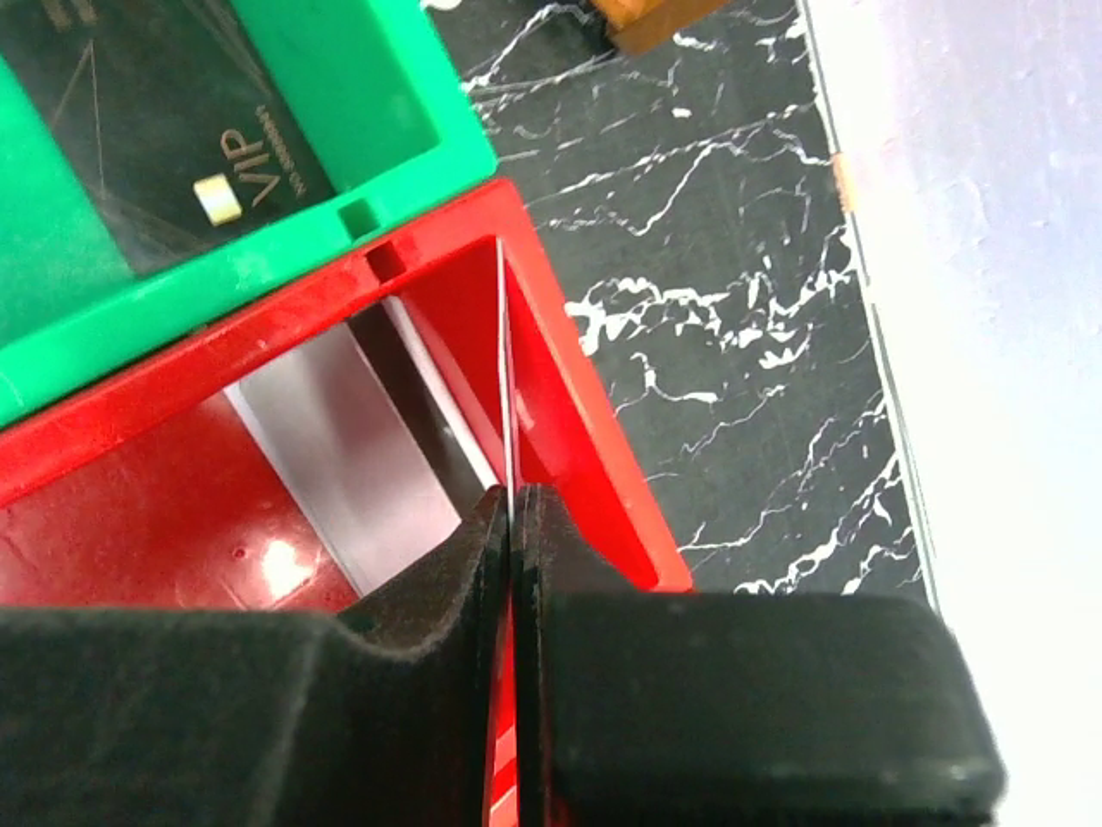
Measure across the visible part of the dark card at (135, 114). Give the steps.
Real span ≈ 5.6 cm
Edge pixels: (66, 154), (253, 49)
Apparent span = √((253 − 66)² + (154 − 49)²) = 214 px
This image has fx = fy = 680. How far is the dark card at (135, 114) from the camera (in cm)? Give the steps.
Depth = focal length × real span ÷ apparent span = 680 × 5.6 ÷ 214 = 17.8 cm
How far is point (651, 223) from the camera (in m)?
0.269
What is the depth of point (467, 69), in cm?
22.4
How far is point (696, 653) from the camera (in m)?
0.033
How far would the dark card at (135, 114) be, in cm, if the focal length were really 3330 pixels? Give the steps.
Depth = focal length × real span ÷ apparent span = 3330 × 5.6 ÷ 214 = 87.1 cm
